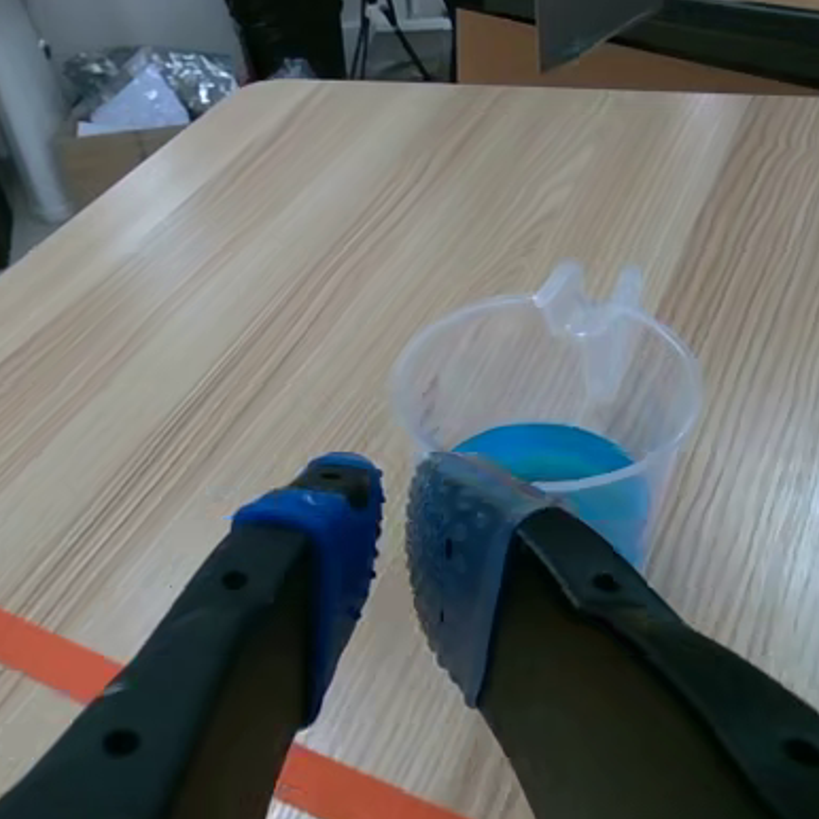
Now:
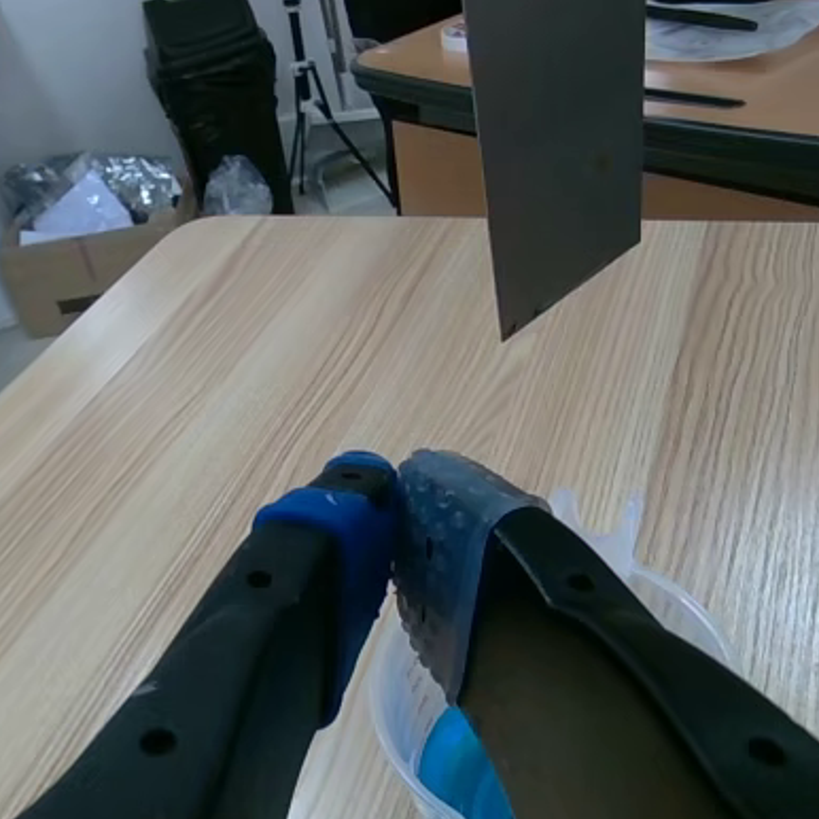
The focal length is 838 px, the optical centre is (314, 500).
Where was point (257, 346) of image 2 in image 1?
[308, 189]
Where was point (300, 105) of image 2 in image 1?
[365, 9]
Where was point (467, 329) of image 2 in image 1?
[509, 180]
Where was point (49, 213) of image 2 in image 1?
[107, 106]
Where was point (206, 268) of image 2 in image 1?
[264, 123]
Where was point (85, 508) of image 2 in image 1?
[143, 314]
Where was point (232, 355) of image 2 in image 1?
[284, 196]
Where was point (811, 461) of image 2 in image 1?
[813, 296]
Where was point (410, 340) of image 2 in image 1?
[452, 188]
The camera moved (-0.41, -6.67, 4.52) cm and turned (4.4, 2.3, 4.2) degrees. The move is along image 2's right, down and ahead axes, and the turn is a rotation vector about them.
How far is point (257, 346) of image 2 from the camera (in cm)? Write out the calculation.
Match in image 1: (308, 189)
Lens distortion: small
Corrected for the turn = (308, 189) rotated by (-4.4, -2.3, -4.2) degrees = (255, 262)
Disparity in y = 262 - 346 = -84 px
Pixels from centre = 262 - 500 = -238 px
Depth = (focal length * move down - pixels from centre * move ahead) / disparity = (838 * (-6.67) - (-238) * 4.52) / (-84) = (-5589.46 - (-1075.76)) / (-84) = -4513.7 / (-84) = 53.7 cm
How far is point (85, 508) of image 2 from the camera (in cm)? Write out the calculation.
Match in image 1: (143, 314)
Lens distortion: small
Corrected for the turn = (143, 314) rotated by (-4.4, -2.3, -4.2) degrees = (99, 393)
Disparity in y = 393 - 508 = -115 px
Pixels from centre = 393 - 500 = -107 px
Depth = (focal length * move down - pixels from centre * move ahead) / disparity = (838 * (-6.67) - (-107) * 4.52) / (-115) = (-5589.46 - (-483.64)) / (-115) = -5105.82 / (-115) = 44.4 cm
